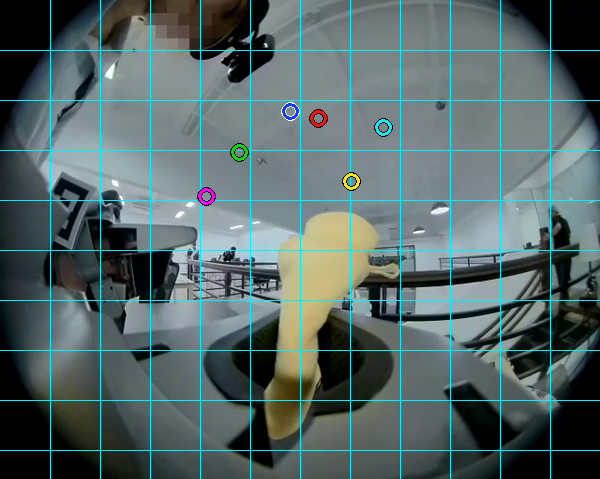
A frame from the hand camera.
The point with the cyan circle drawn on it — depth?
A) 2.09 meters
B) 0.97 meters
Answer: A)
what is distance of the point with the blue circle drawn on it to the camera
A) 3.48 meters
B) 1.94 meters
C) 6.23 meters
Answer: B)
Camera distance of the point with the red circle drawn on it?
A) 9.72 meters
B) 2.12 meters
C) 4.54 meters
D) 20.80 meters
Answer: B)
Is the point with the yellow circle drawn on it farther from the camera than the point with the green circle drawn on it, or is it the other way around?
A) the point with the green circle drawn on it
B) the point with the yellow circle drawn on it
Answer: B)
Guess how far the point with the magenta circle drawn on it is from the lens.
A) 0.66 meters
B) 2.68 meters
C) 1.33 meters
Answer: B)
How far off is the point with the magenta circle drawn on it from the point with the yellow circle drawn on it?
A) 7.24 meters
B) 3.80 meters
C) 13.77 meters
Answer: B)
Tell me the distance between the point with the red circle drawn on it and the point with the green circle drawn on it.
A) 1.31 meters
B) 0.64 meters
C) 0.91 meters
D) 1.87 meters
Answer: D)
